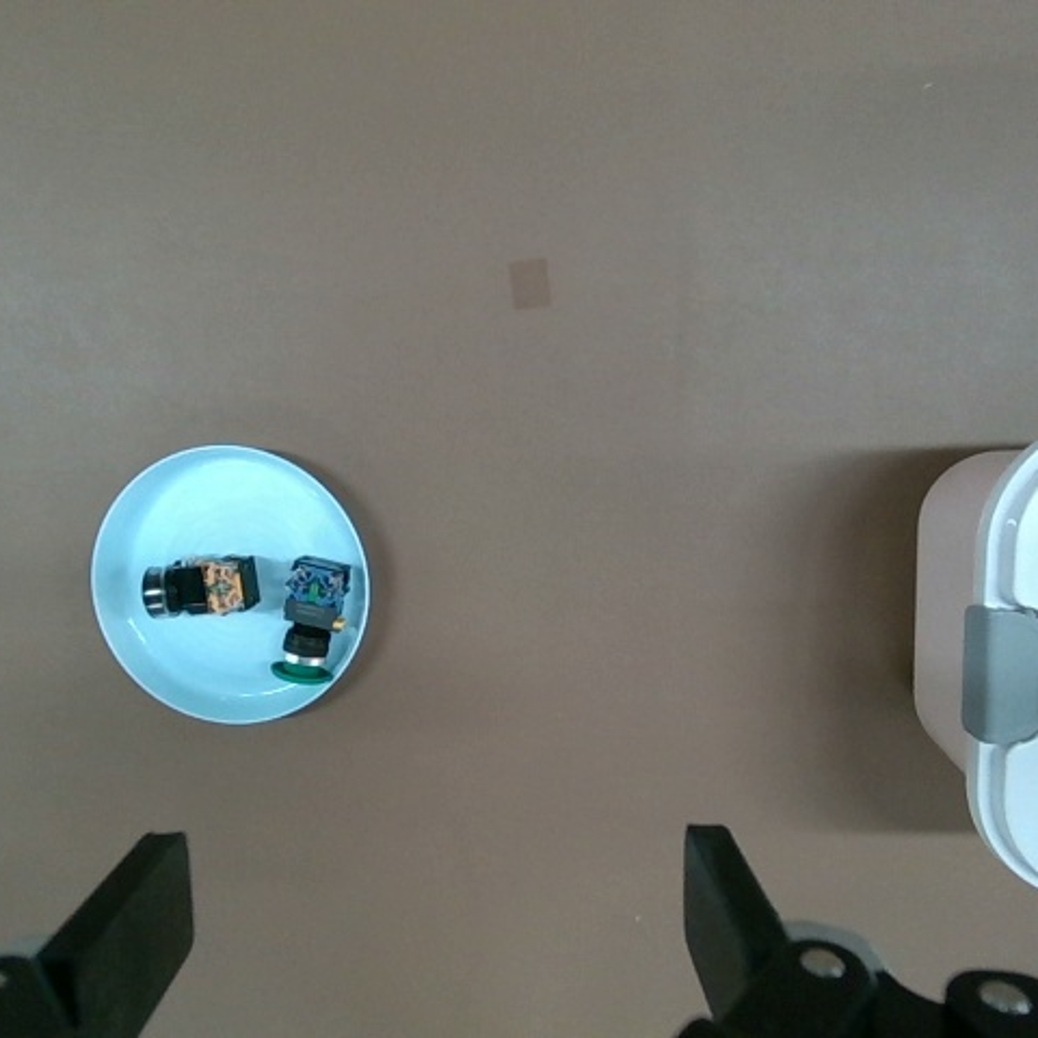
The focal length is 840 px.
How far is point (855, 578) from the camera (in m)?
0.539
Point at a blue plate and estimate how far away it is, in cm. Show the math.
Position in the image: (208, 498)
Opposite edges: (135, 680), (326, 488)
Size in the image = sqrt((326 - 135)^2 + (680 - 488)^2) = 271 px
Actual size ≈ 18.4 cm
Depth = focal length * actual size / size in the image = 840 * 18.4 / 271 = 57.0 cm
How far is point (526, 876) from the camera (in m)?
0.578
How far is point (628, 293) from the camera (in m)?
0.525
